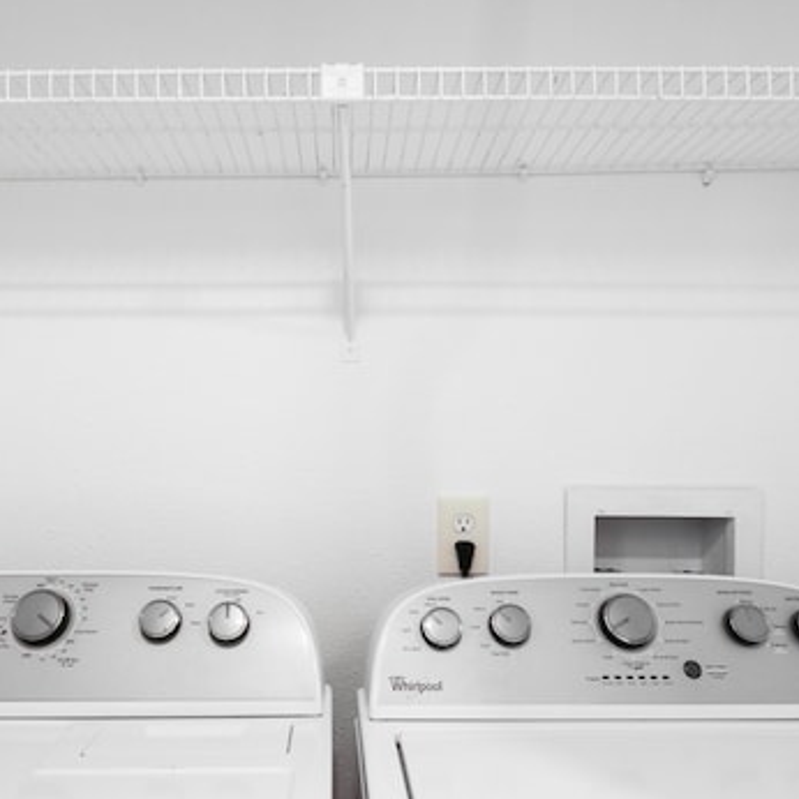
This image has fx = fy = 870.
Q: Is the shelf mounting bracket at pixel (342, 98) at less than 6 ft from the camera?
A: yes
Q: Please report the distance between the lens and the point at (72, 342). (Unit: feet) Just the number.
A: 4.2
Q: What's the distance to the point at (42, 250) from the camera position (feet)? Just the number.
A: 4.2
